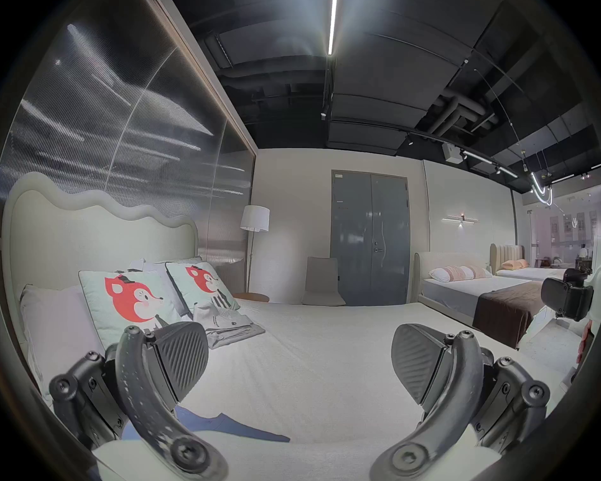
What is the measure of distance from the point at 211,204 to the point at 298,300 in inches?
77.29

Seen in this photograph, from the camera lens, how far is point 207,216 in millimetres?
1728

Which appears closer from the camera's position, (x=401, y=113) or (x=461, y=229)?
(x=401, y=113)

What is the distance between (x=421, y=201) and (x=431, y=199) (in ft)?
0.82

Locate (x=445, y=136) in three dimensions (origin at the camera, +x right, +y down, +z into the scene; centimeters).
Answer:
(324.3, -232.4, 271.8)

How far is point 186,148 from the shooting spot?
1244 millimetres

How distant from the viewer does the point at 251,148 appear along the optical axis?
279.7 cm

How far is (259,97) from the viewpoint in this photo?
8.778 feet

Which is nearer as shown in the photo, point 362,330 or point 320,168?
point 362,330

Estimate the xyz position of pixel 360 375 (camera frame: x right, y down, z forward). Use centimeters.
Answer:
(20.8, 46.9, 49.3)

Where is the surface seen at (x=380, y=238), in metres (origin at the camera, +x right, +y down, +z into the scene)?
(1.339, -0.040, 2.858)

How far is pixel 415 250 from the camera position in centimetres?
279.7

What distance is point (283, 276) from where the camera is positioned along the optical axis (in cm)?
288.4

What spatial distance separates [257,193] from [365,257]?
6.982 feet

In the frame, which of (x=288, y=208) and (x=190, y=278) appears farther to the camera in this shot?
(x=288, y=208)

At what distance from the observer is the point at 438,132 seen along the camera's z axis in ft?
8.33

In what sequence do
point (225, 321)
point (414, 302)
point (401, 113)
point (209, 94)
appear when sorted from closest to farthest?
point (225, 321) → point (209, 94) → point (401, 113) → point (414, 302)

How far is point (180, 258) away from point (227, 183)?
128.5cm

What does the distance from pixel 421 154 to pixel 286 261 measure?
11.190 ft

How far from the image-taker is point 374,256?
9.345ft

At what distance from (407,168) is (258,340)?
3.60 meters

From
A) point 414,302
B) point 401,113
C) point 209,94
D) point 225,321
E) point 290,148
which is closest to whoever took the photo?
point 225,321

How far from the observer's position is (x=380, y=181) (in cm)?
290.5
